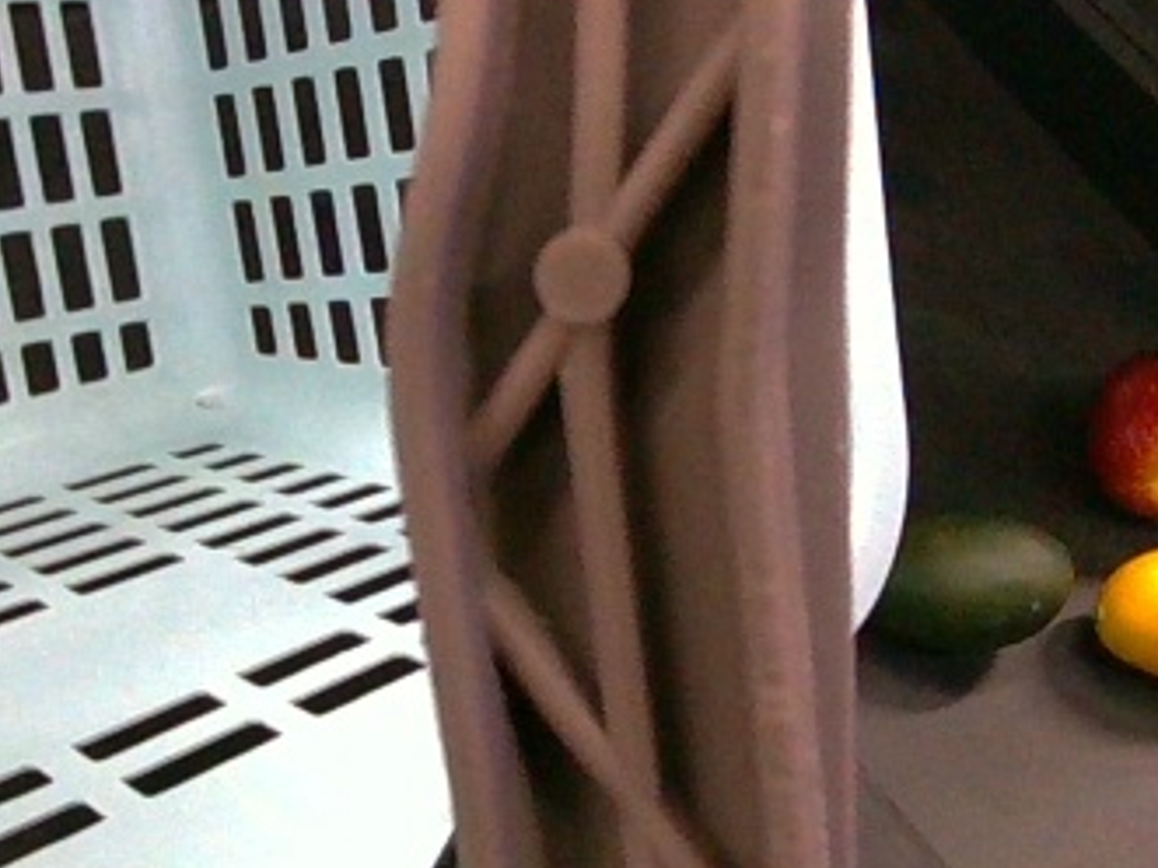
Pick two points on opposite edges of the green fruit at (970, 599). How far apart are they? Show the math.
Real size ≈ 5.9 cm
Opposite edges: (970, 516), (970, 652)
Apparent size = 652 - 516 = 136 px
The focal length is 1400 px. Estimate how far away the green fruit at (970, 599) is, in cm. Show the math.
Distance from the camera = focal length × real size / apparent size = 1400 × 5.9 / 136 = 60.7 cm
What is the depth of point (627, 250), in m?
0.068
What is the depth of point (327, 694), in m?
0.239
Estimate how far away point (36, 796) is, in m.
0.212
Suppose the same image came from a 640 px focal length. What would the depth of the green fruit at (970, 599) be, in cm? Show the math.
Distance from the camera = focal length × real size / apparent size = 640 × 5.9 / 136 = 27.8 cm
